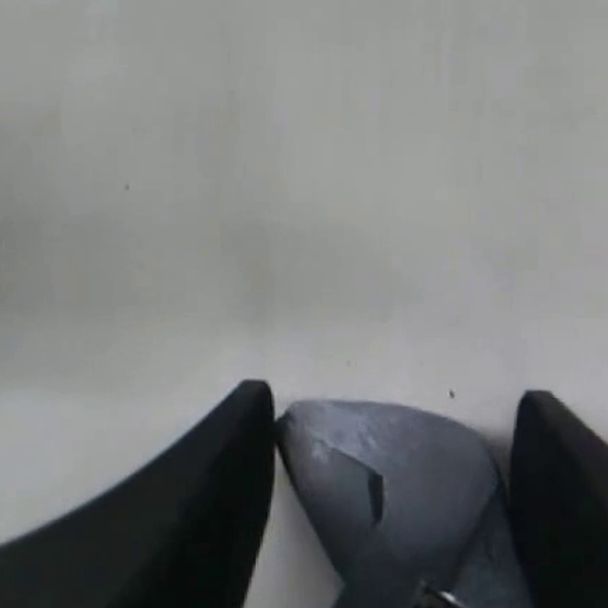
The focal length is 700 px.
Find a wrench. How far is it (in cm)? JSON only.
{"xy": [394, 492], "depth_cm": 11.0}
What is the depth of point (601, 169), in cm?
13.7
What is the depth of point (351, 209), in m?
0.143
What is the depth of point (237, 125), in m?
0.153
